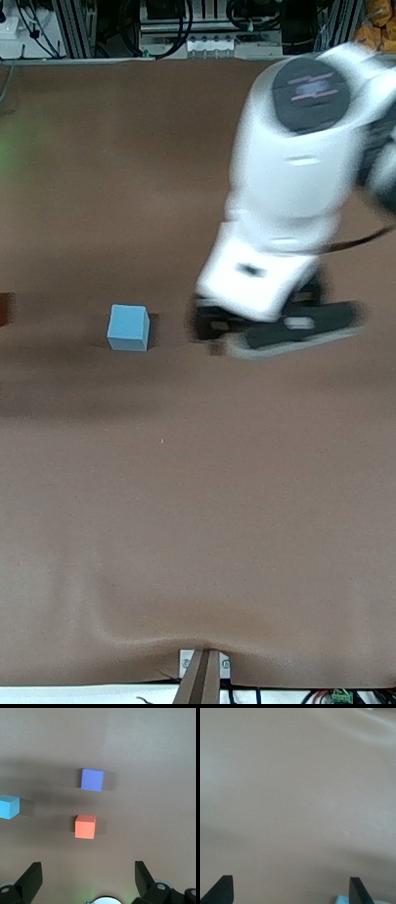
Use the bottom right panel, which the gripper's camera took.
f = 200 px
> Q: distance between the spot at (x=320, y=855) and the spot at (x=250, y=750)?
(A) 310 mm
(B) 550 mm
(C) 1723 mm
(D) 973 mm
(A)
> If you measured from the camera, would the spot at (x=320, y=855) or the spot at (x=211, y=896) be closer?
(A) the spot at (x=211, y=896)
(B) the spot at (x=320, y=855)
(A)
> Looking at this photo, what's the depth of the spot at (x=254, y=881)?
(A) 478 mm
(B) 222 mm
(A)
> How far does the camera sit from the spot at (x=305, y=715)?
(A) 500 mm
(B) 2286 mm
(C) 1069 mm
(A)
